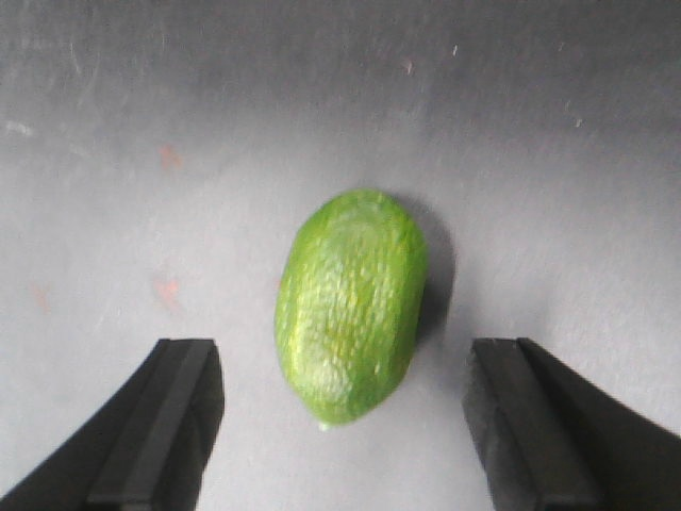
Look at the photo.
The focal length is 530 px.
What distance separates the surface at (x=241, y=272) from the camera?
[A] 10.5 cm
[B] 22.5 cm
B
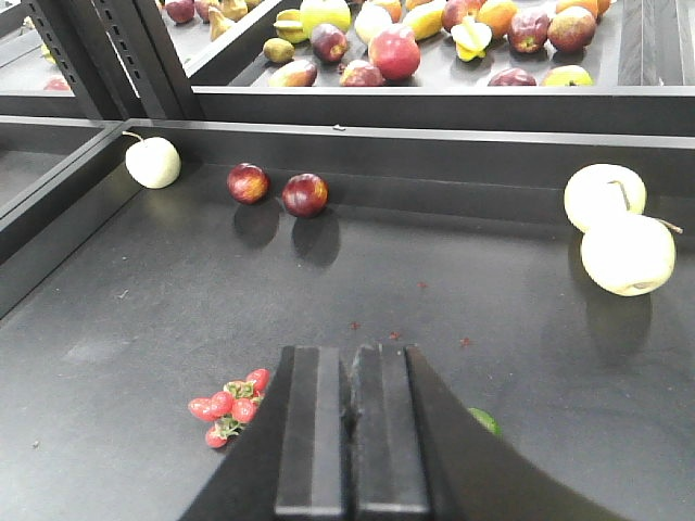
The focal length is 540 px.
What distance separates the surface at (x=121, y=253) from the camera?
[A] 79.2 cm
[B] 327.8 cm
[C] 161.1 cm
A
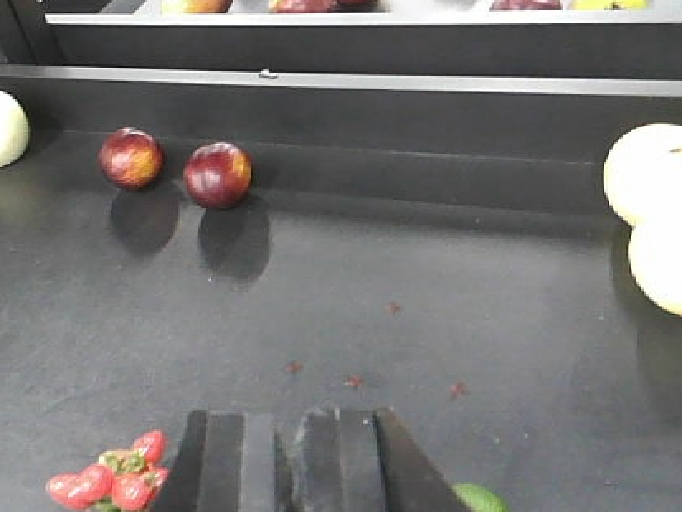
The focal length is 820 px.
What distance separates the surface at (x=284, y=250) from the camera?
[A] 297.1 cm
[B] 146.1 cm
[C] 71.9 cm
C
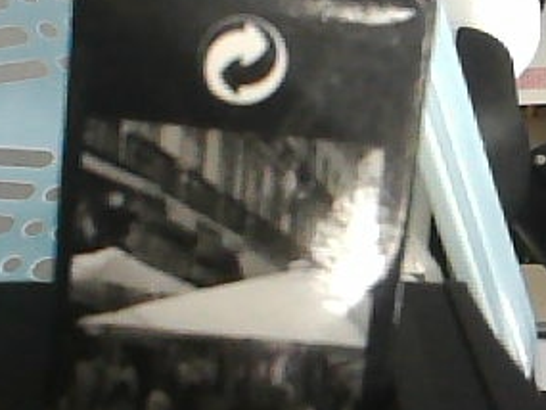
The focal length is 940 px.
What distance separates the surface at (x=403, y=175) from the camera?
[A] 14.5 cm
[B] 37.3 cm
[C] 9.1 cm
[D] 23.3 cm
C
